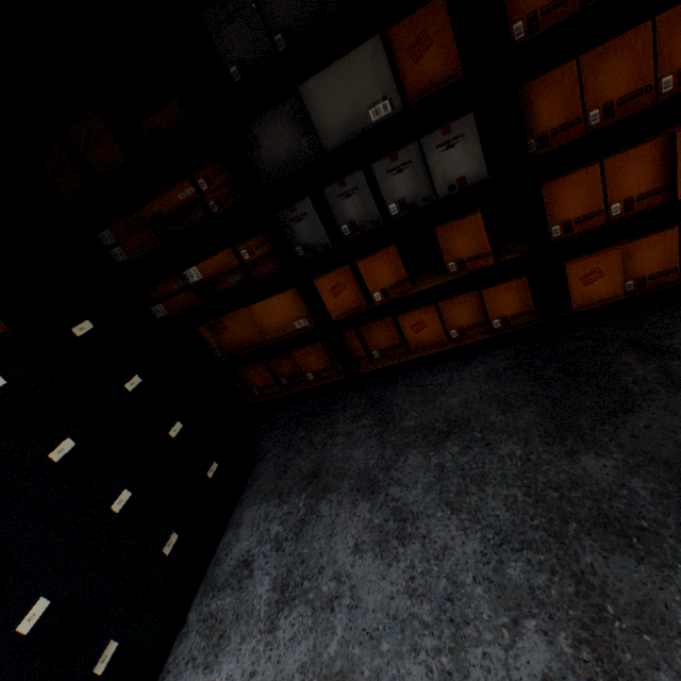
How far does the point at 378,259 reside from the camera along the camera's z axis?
6.28ft

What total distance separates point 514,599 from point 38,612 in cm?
150

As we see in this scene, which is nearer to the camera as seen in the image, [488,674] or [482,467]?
[488,674]

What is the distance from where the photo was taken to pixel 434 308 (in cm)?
202

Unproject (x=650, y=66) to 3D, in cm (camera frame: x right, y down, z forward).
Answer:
(120, -106, 132)

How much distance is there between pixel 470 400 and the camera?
71.1 inches

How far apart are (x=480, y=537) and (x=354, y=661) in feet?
1.89

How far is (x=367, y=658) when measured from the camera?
42.9 inches

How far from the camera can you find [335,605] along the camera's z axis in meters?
1.26

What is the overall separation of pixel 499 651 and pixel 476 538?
1.04 ft

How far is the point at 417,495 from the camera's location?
1.49 meters

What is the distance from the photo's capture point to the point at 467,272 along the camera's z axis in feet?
6.01

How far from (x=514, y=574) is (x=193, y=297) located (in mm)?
2193

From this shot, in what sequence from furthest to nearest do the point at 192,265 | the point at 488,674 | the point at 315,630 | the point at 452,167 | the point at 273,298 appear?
the point at 192,265, the point at 273,298, the point at 452,167, the point at 315,630, the point at 488,674

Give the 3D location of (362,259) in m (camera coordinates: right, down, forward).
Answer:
(0.12, -0.46, 1.91)

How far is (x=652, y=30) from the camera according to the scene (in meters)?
1.29

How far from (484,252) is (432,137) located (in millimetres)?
612

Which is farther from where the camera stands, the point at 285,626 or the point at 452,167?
the point at 452,167

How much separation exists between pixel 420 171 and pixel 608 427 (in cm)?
137

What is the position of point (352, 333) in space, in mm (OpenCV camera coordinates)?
(80, -45, 2232)

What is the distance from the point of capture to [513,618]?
1.01 meters

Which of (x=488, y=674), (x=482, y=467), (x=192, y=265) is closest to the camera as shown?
(x=488, y=674)

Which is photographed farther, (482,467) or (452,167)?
(452,167)
